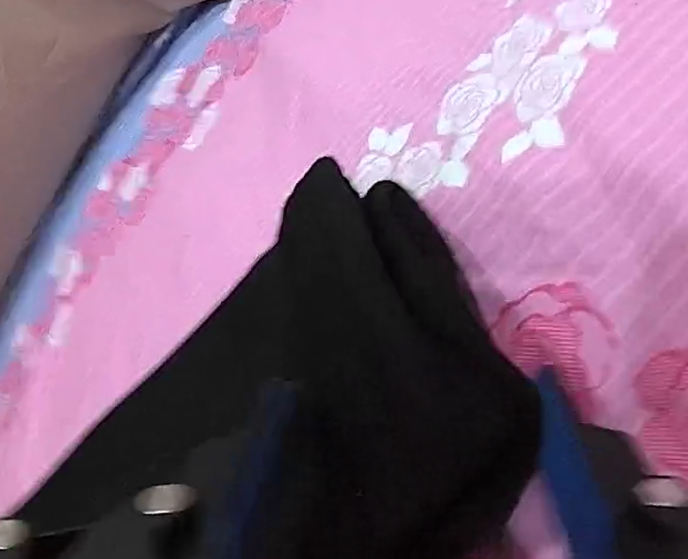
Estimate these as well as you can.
The point at (368,507) sits 112 millimetres from the camera.
The range offset of the point at (461,223) beyond the point at (511,453) is 50 millimetres.
The distance between the camera and the point at (242,90) comes out to 328 millimetres.
Measured point to point, the point at (511,453) and the point at (455,28) are 162 millimetres apart.
